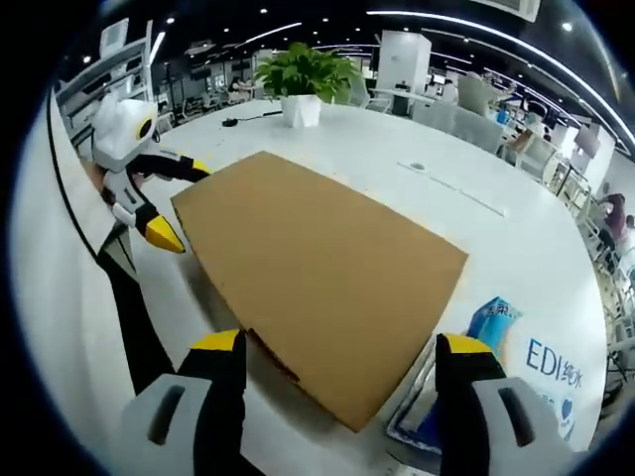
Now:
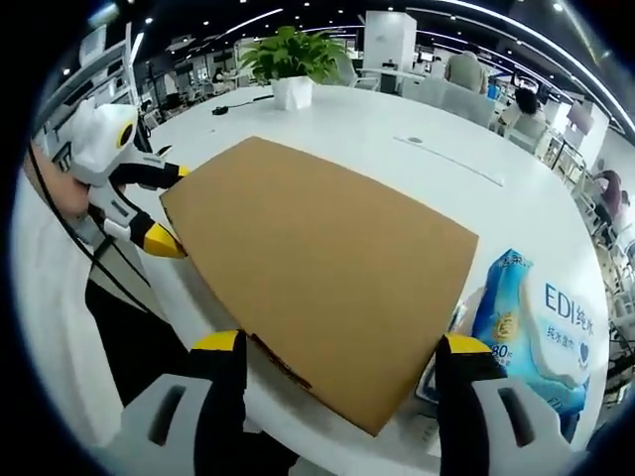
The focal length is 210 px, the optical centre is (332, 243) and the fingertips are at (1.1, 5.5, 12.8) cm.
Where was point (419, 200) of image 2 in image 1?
[413, 220]
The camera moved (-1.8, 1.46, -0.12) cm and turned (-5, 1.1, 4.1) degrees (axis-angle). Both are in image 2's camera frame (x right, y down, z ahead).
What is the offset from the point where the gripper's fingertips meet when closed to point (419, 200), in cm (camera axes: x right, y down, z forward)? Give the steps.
In image 1: (413, 220)
Lens distortion: too large to triangulate
Estimated depth ≈ 30.7 cm
Right of the camera ≈ 13.6 cm
Down from the camera ≈ -6.7 cm
Offset = (right, down, depth) − fingertips = (13.6, -6.7, 30.7) − (1.1, 5.5, 12.8) = (12.5, -12.2, 17.9) cm
Between the fingers? no
